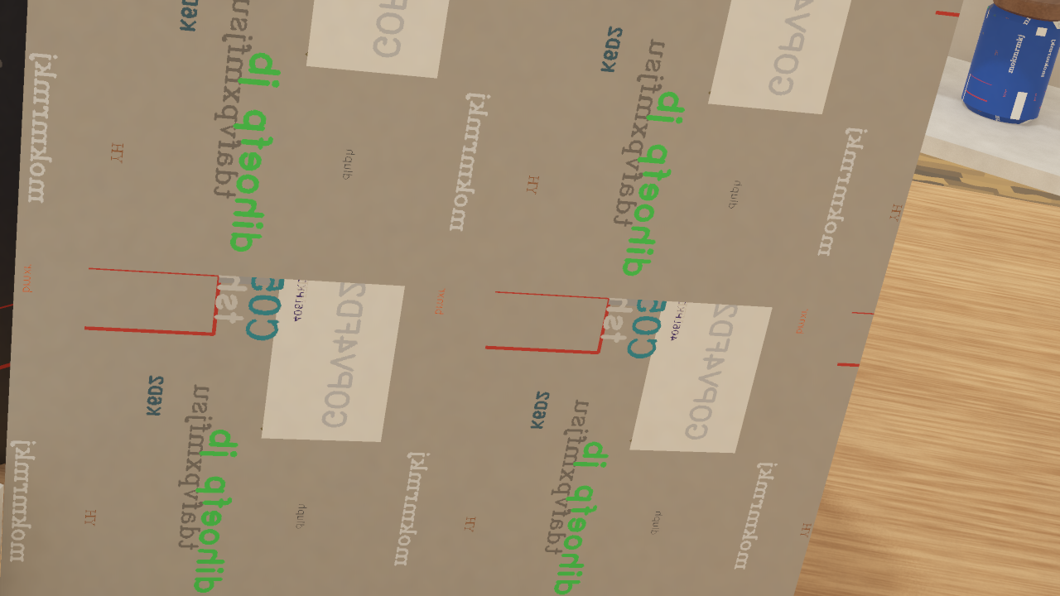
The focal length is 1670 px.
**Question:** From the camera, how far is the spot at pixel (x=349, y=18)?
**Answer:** Depth: 10.2 inches.

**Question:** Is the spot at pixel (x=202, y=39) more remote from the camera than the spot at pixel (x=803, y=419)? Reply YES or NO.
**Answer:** NO

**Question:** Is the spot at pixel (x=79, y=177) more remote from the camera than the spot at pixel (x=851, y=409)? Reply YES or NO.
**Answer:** NO

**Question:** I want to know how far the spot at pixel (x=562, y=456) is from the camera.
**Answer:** Maybe 12.0 inches.

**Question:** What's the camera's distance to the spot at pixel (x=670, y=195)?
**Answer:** The spot at pixel (x=670, y=195) sits about 11.2 inches away.

